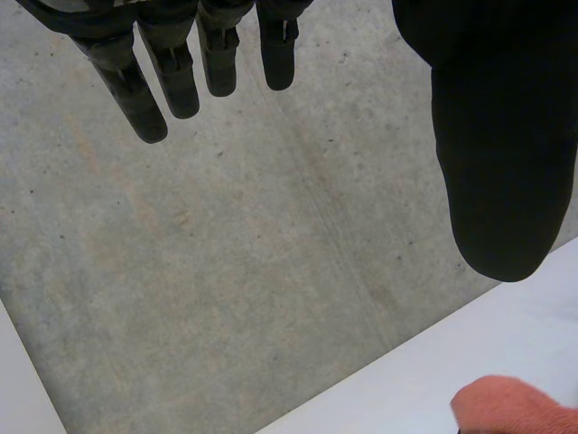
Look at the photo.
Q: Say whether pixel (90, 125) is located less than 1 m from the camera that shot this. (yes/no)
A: Yes
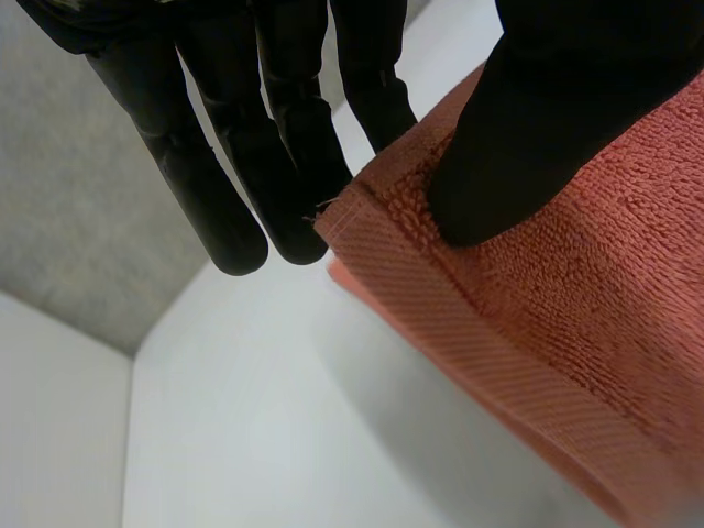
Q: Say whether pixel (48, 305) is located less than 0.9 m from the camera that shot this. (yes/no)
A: Yes
